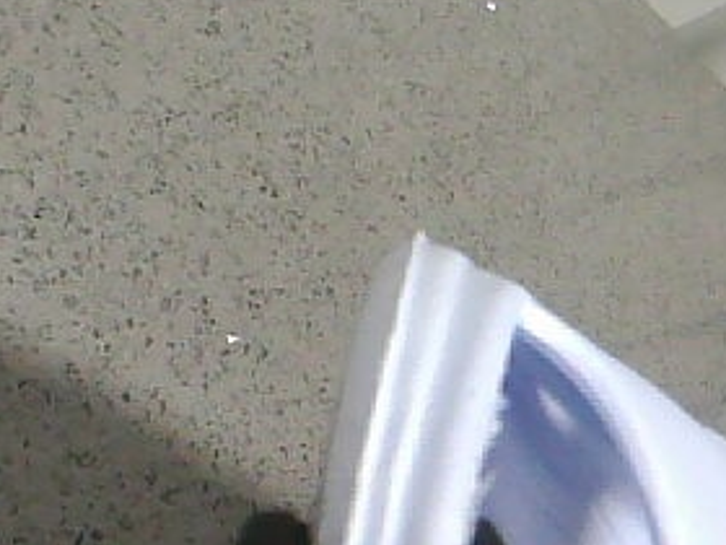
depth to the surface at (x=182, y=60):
37 cm
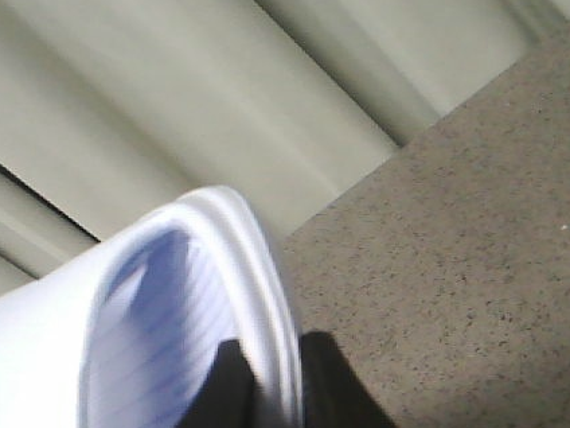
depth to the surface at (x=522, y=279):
38 cm
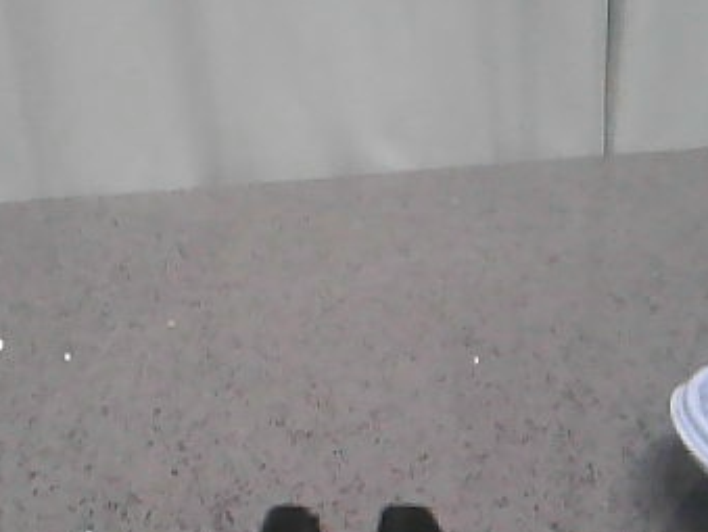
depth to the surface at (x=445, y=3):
61 cm
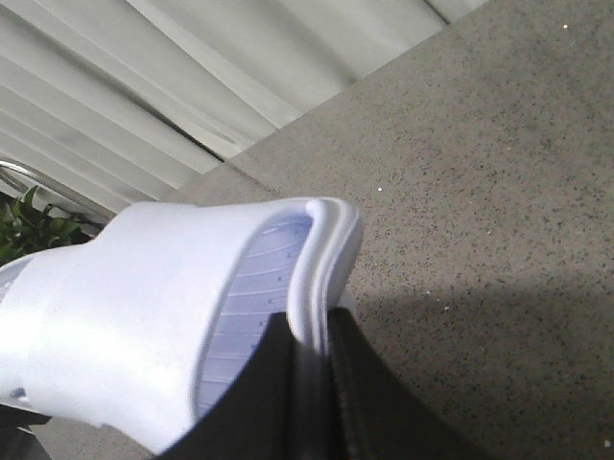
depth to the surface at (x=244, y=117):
85 cm
